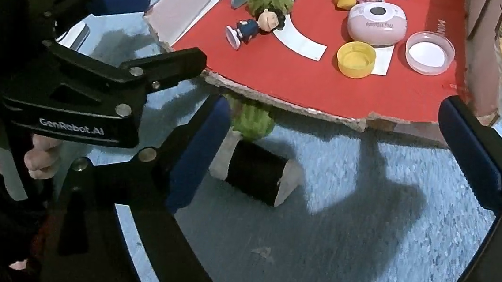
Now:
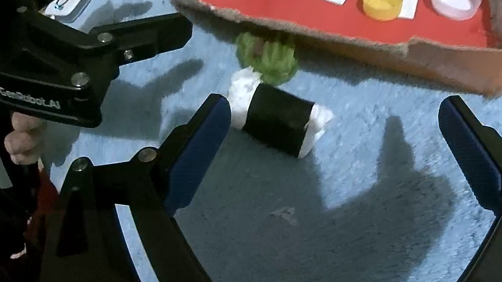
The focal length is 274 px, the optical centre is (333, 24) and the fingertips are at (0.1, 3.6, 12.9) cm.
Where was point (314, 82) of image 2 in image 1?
[289, 138]
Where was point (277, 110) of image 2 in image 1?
[255, 165]
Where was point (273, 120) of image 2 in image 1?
[251, 173]
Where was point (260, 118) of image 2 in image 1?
[240, 170]
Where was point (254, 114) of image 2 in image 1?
[235, 167]
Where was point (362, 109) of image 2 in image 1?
[332, 164]
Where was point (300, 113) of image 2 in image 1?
[274, 170]
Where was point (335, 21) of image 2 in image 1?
[310, 80]
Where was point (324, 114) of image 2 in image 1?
[295, 171]
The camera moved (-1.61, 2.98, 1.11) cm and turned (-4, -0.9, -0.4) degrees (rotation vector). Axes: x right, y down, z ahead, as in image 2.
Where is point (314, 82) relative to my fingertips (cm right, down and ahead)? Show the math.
In image 1: (289, 138)
Lens distortion: too large to triangulate
Estimated depth ≈ 17.3 cm
Right of the camera = (x - centre x) · depth / focal length = (314 - 333) · 17.3 / 274 = -1.2 cm
Down from the camera = (y - centre y) · depth / focal length = (82 - 24) · 17.3 / 274 = 3.7 cm
From the fingertips = (right, down, depth) - fingertips = (-1.2, 3.7, 17.3) - (0.1, 3.6, 12.9) = (-1.3, 0.1, 4.4) cm
Is that point where the fingertips would close? no
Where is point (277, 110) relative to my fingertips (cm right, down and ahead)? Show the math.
In image 1: (255, 165)
Lens distortion: too large to triangulate
Estimated depth ≈ 13.8 cm
Right of the camera ≈ -3.0 cm
Down from the camera ≈ 4.5 cm
From the fingertips = (right, down, depth) - fingertips = (-3.0, 4.5, 13.8) - (0.1, 3.6, 12.9) = (-3.1, 0.9, 0.9) cm
Is that point where the fingertips would close? maybe
